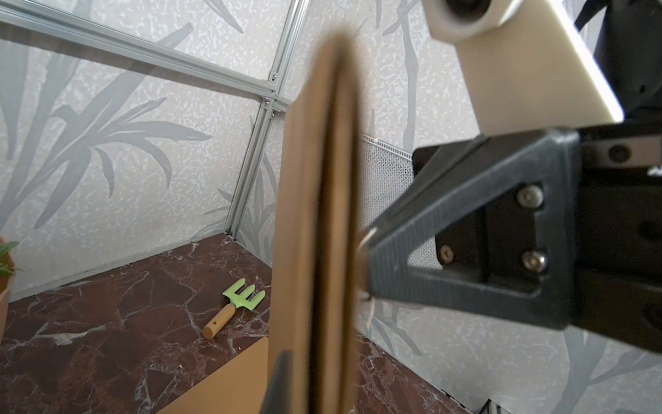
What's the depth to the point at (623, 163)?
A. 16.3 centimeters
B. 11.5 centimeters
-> B.
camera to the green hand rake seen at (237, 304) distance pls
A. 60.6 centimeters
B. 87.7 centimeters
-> A.
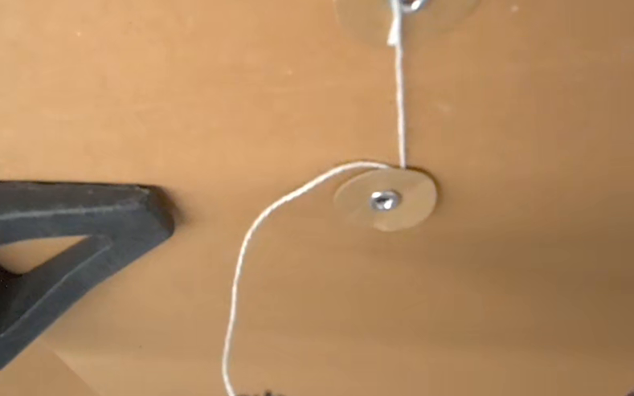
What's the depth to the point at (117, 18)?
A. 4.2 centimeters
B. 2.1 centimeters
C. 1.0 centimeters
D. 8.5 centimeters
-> D.
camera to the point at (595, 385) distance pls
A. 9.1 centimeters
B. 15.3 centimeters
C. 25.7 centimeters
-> C.
